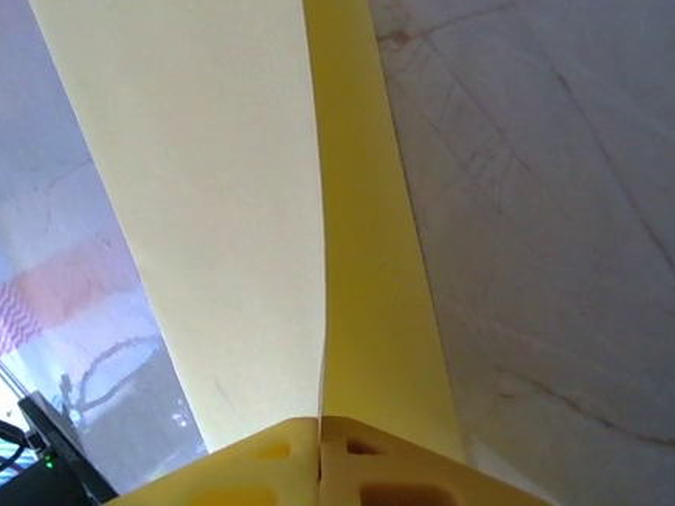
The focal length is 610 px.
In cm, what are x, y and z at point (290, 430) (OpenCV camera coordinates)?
(-0.7, 2.5, 8.6)

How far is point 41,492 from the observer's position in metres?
0.435

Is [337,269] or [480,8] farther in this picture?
[337,269]

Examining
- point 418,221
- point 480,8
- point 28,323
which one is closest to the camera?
point 480,8

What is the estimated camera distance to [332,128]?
78 mm

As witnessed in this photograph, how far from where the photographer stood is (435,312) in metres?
0.086

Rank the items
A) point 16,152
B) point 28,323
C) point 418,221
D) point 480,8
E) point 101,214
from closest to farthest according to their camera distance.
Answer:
point 480,8 < point 418,221 < point 101,214 < point 16,152 < point 28,323

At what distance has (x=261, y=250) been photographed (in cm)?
10.6

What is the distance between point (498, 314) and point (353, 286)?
0.068 ft

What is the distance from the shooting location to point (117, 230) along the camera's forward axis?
0.162 meters

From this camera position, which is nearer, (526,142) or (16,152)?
(526,142)

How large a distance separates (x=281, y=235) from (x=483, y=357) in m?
0.037

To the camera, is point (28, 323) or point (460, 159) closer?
point (460, 159)

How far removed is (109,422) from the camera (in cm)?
29.4

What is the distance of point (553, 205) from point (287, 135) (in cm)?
3.8

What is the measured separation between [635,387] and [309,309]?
5.1 centimetres

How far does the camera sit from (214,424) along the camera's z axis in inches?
6.69

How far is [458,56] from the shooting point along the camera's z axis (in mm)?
63

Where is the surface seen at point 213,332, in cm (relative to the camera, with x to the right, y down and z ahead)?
(-2.8, 1.8, 13.9)

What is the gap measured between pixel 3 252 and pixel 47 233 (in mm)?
97

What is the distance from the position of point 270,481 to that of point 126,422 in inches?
8.56

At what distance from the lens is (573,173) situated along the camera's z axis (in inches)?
2.40

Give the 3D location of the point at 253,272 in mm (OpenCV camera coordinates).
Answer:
(-15, 3, 112)
